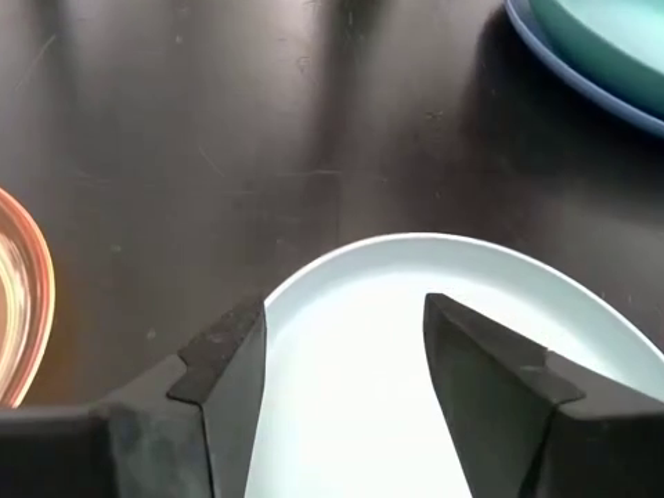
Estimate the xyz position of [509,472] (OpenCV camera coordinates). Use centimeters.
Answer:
(2.8, 3.5, 7.2)

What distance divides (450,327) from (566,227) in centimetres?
18.2

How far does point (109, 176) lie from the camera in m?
0.200

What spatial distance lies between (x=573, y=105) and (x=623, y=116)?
31mm

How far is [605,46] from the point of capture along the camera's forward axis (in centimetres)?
27.6

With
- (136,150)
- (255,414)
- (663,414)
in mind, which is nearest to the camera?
(663,414)

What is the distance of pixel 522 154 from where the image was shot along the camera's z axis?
26.7 cm

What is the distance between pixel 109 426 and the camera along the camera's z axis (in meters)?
0.036

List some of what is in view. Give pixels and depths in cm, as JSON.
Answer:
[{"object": "pale mint plate", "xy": [411, 345], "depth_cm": 18.5}]

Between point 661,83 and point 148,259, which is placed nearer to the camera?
point 148,259

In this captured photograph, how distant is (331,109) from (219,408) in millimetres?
216

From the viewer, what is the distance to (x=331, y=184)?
0.737 ft

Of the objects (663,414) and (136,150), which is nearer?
(663,414)

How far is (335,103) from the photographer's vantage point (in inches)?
10.24

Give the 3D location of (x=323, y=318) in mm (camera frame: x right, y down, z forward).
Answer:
(-4, 29, 184)

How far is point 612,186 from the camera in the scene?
0.266 meters

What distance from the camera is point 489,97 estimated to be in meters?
0.292

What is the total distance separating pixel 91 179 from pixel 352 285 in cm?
12.8
